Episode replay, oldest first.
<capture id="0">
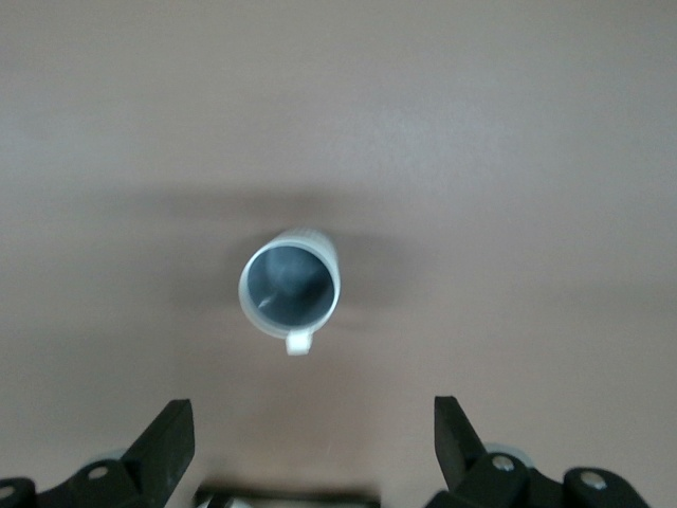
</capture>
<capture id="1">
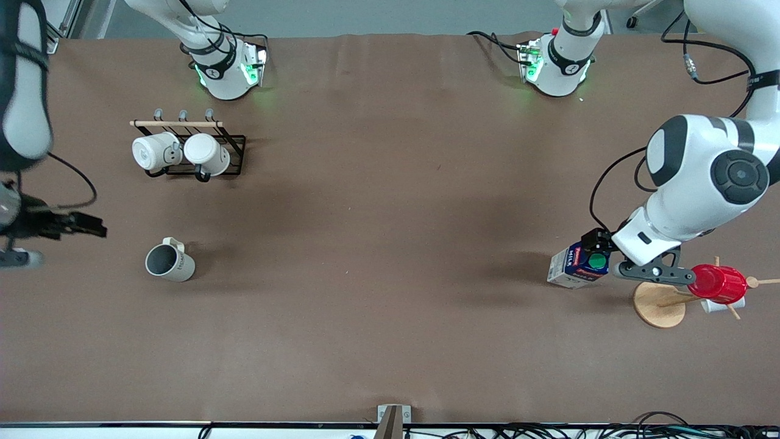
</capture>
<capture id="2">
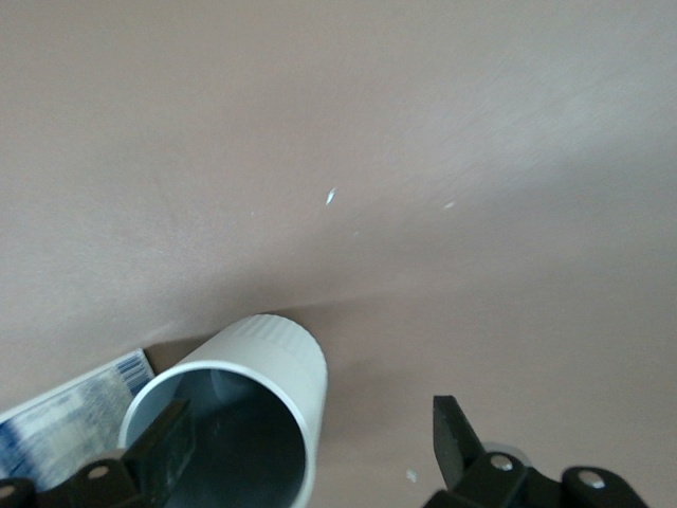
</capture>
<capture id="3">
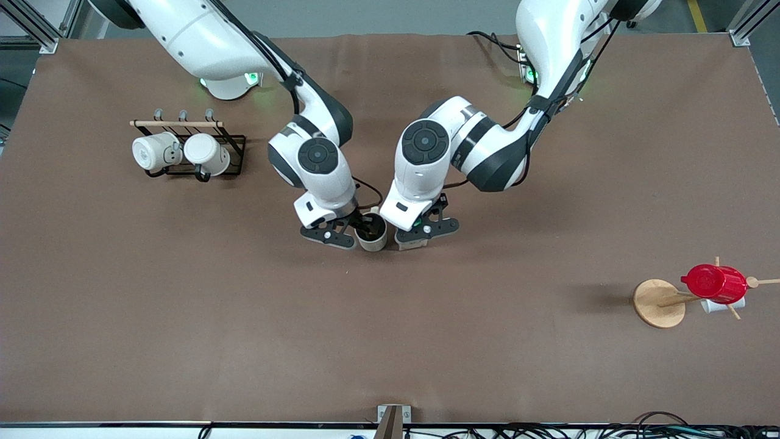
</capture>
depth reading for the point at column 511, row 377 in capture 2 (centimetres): 25.1
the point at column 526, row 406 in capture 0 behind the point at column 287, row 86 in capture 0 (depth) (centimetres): 6.3
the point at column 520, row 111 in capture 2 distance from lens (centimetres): 23.6
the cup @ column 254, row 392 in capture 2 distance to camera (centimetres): 25.3
